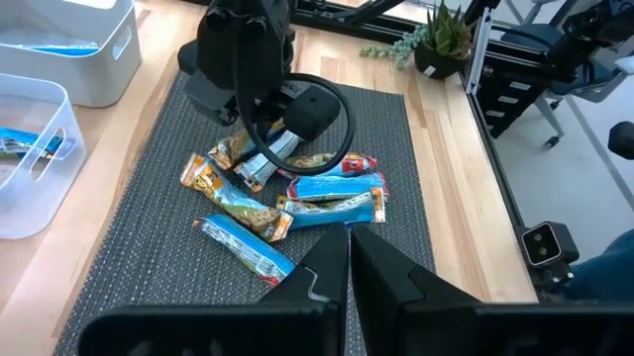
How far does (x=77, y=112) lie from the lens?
39.2 centimetres

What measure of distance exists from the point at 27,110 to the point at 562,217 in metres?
2.02

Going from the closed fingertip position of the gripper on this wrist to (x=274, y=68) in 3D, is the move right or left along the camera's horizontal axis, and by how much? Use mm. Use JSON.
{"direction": "left", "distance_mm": 43}

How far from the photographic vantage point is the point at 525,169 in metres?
1.75

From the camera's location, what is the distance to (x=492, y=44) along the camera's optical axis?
665 millimetres

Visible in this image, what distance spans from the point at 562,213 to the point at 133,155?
1934 mm

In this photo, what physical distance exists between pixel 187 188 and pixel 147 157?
0.07m

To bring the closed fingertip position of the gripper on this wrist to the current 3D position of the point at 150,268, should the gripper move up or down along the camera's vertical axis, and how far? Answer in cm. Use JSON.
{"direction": "down", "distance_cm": 6.6}

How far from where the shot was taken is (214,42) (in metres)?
0.22

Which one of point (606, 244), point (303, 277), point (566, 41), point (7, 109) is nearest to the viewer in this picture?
point (303, 277)

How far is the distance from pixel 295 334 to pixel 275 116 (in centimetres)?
31.3

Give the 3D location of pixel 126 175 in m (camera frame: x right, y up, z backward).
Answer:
(-0.217, 0.006, -0.358)

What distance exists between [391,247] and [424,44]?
0.55 meters

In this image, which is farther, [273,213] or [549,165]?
[549,165]

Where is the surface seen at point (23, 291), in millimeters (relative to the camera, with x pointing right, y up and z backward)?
(-259, -97, -278)

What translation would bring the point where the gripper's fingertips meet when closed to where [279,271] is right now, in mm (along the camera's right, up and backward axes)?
(-48, -66, -192)

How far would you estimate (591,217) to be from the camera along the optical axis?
1.66 metres

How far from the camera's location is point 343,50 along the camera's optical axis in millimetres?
579

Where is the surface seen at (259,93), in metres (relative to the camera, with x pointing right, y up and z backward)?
(-0.048, 0.069, -0.254)

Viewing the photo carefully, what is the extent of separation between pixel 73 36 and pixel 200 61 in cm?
35.5

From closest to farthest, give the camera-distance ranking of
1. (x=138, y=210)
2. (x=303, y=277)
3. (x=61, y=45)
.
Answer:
(x=303, y=277), (x=138, y=210), (x=61, y=45)

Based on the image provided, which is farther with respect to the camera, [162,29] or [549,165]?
[549,165]

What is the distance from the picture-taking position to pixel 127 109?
40.9 cm

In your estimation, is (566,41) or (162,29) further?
(566,41)

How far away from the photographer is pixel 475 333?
36 millimetres

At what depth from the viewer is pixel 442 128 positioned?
1.691ft

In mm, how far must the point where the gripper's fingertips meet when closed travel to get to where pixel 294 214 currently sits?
240
